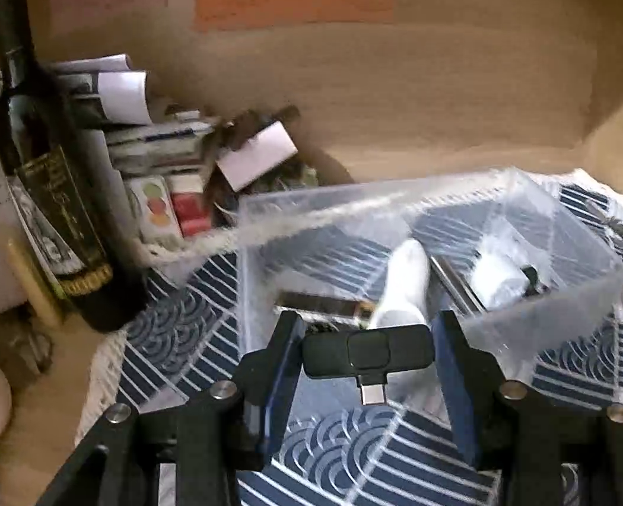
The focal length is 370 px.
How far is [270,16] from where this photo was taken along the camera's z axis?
30.8cm

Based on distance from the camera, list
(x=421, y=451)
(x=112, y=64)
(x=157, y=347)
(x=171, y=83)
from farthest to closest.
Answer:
(x=171, y=83), (x=157, y=347), (x=112, y=64), (x=421, y=451)

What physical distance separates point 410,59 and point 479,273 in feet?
0.807

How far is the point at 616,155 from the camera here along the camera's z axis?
0.351 metres

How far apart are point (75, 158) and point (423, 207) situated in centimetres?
33.3

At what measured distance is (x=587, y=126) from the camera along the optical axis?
15.70 inches

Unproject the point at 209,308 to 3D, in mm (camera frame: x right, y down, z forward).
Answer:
(-82, 44, 283)

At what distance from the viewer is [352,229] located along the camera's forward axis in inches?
14.13

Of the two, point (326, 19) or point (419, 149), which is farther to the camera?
point (419, 149)

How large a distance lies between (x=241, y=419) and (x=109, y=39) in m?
0.394

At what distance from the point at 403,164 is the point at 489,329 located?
11.49 inches

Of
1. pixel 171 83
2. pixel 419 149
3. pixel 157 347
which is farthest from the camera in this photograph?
pixel 419 149

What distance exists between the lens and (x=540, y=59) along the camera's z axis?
0.345m

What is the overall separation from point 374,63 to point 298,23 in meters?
0.094

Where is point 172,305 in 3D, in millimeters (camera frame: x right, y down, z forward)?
(-117, 44, 289)

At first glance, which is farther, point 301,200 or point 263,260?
point 263,260

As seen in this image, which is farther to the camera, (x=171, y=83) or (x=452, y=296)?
(x=171, y=83)

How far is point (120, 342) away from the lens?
263 mm

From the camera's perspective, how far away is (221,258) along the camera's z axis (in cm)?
32.3

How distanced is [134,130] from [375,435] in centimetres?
29.3

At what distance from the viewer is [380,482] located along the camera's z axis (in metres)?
0.175

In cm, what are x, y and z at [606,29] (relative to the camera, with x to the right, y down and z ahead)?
(38.8, -30.3, 29.9)

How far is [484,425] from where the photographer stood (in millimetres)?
66
